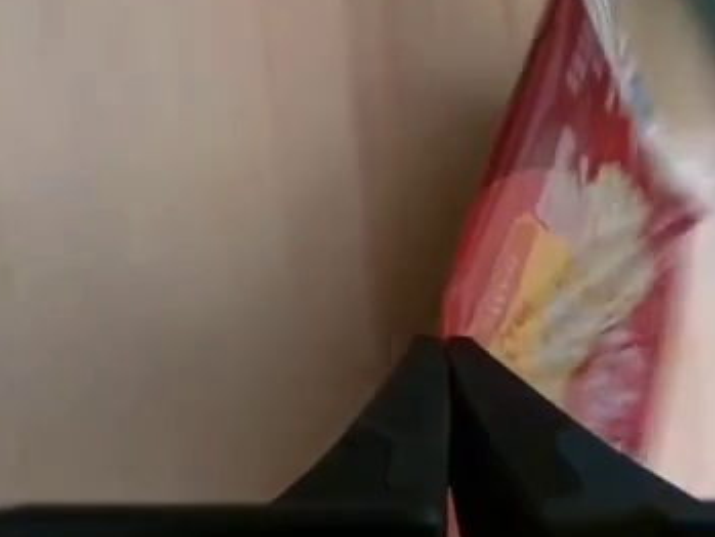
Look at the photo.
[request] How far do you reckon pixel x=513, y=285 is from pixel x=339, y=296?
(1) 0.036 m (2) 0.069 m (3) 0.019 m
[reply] 1
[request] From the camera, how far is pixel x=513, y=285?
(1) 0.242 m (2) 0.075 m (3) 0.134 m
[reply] 3
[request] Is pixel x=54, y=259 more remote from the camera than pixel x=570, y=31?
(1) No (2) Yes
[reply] 1
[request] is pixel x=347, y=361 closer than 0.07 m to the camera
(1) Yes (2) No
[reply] 2
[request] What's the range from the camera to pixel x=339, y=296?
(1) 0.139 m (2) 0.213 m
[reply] 1
